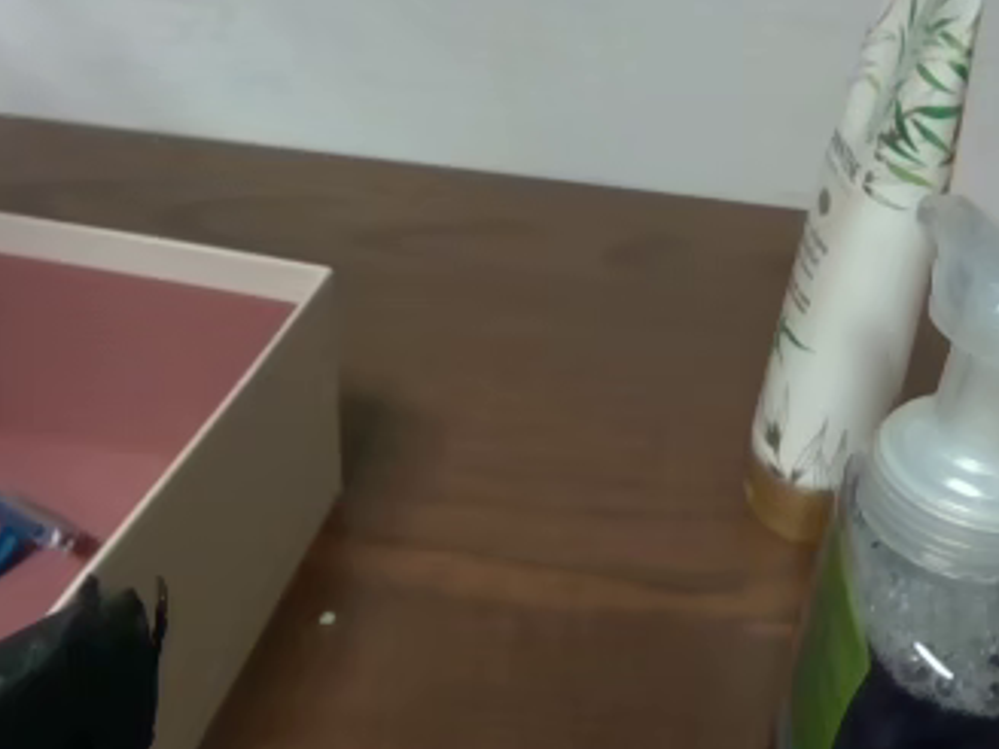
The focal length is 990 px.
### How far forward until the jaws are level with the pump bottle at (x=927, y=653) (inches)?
3.0 inches

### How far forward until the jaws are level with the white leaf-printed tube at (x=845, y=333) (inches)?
8.3 inches

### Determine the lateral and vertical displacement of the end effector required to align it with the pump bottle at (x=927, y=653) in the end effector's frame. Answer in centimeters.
5.6 centimeters to the right / 6.8 centimeters down

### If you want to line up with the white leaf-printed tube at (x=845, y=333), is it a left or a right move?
right

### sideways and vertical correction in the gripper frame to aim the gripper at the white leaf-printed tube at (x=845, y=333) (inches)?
2.5 inches to the right / 2.5 inches down

